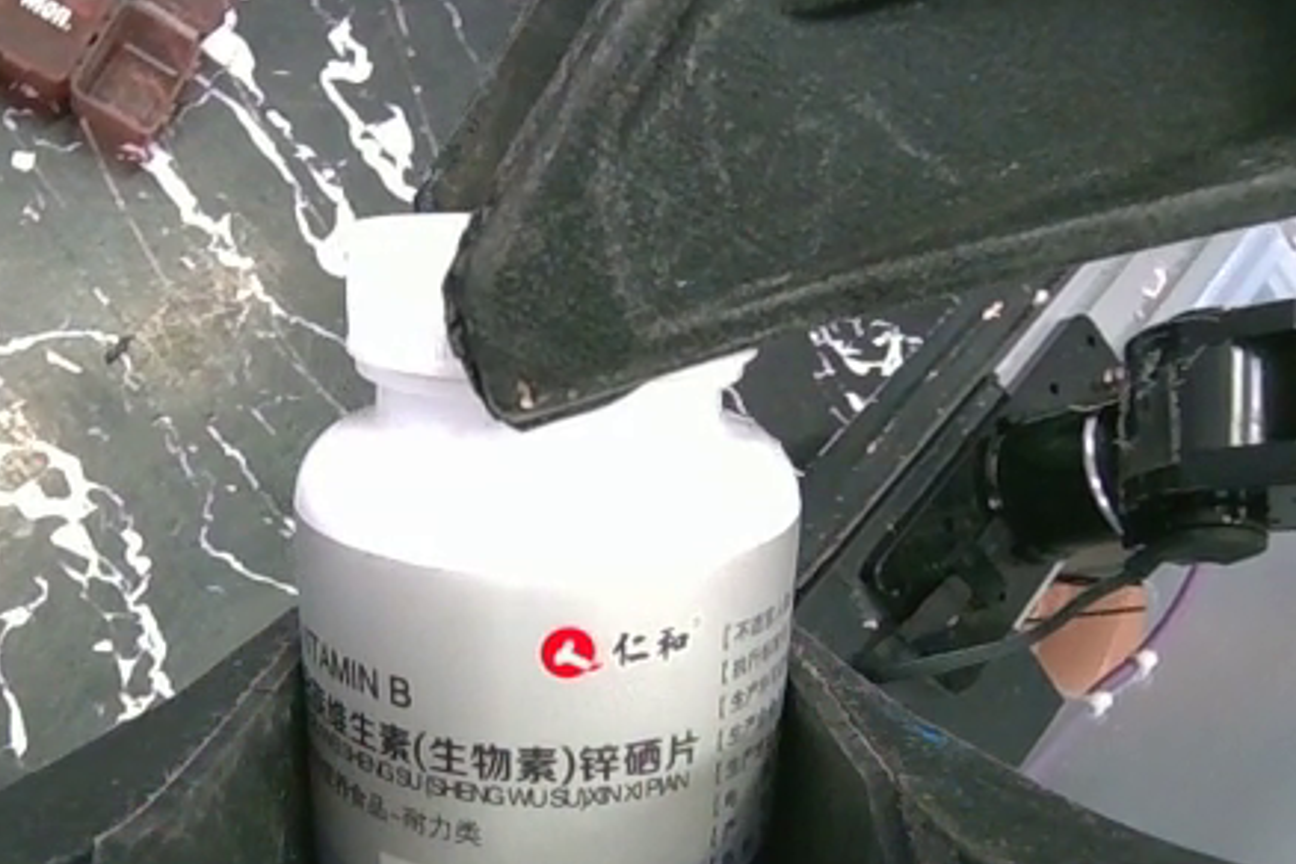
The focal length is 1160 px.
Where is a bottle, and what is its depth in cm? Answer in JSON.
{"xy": [542, 608], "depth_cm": 9.6}
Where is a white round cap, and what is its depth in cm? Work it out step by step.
Position in the image: (392, 258)
Edge pixels: (391, 372), (397, 213)
Apparent span = sqrt((397 - 391)**2 + (372 - 213)**2) = 159 px
Real span ~ 1.4 cm
Depth = focal length * real span / apparent span = 1160 * 1.4 / 159 = 10.2 cm
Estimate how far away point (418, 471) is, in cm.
10.1
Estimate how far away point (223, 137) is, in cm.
38.7
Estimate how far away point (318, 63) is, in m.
0.407
